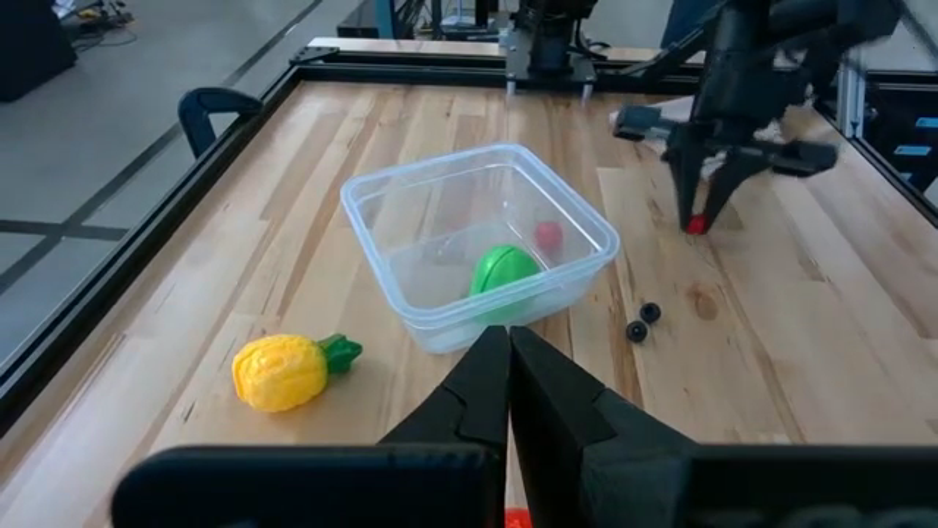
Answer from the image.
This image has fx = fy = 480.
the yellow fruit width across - 5 centimeters
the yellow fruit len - 7 centimeters
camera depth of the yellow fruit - 29 centimeters
